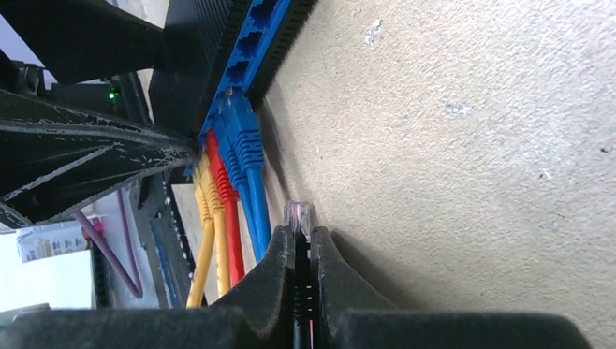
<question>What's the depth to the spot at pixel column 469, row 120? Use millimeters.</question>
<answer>97 millimeters</answer>
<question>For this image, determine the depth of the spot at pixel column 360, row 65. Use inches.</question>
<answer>5.0 inches</answer>
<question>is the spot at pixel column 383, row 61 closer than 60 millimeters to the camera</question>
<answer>no</answer>
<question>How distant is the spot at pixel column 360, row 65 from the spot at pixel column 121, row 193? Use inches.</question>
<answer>18.1 inches</answer>
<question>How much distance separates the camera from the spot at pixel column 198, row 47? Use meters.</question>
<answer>0.166 meters</answer>
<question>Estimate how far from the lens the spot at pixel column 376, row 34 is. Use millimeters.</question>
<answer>120 millimeters</answer>
